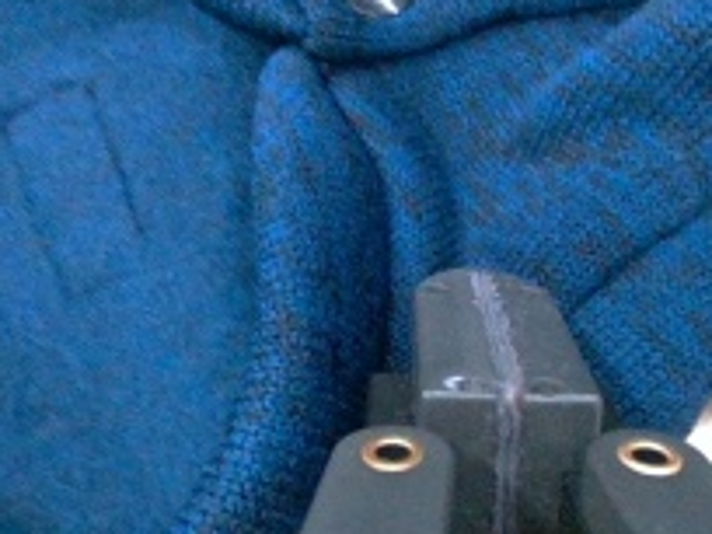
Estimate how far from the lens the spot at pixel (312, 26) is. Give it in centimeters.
~13.6 centimeters
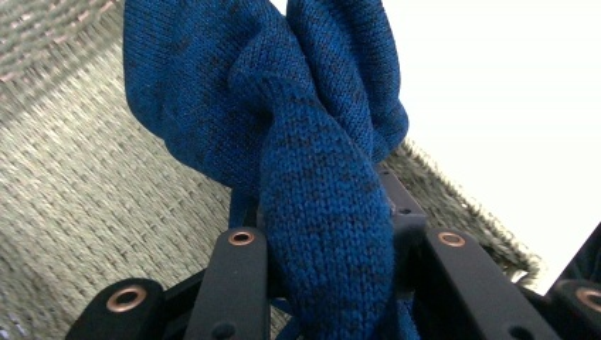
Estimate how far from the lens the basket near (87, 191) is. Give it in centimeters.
~26.3 centimeters
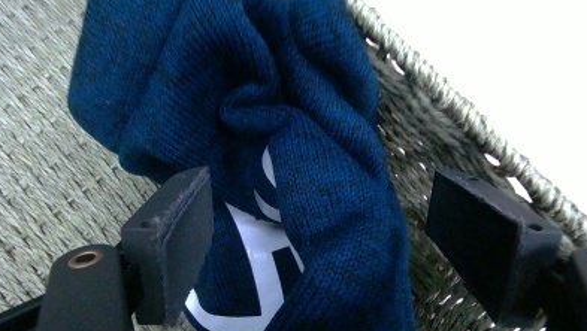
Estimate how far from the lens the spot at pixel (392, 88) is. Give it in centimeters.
~11.8 centimeters
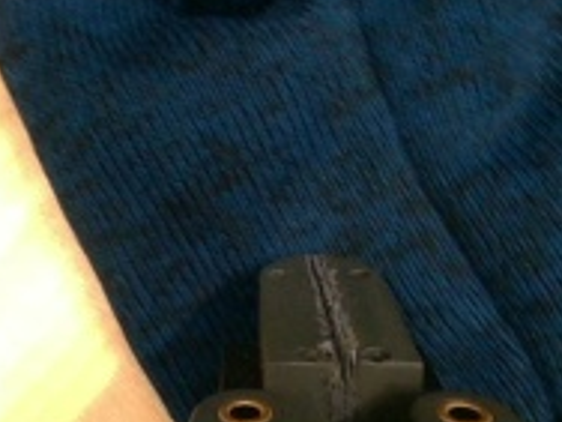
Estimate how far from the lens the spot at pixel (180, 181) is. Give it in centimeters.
~9.9 centimeters
